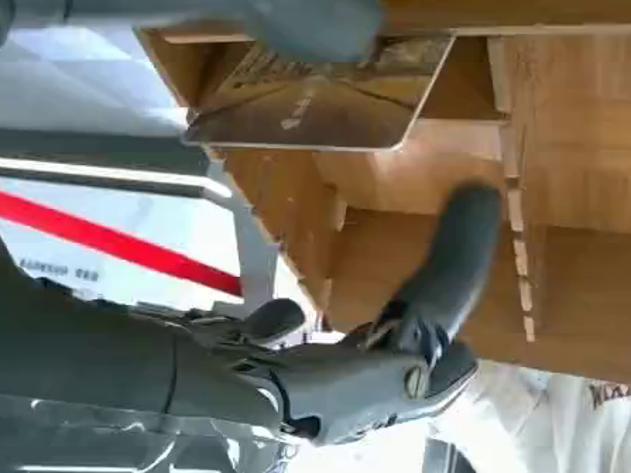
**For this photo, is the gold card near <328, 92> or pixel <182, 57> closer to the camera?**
The gold card near <328, 92>.

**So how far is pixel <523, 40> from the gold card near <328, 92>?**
5.7 centimeters.

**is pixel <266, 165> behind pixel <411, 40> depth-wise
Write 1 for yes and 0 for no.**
1

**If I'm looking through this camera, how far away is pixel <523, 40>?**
15.3 centimeters.

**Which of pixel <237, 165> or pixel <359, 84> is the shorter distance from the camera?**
Pixel <359, 84>.

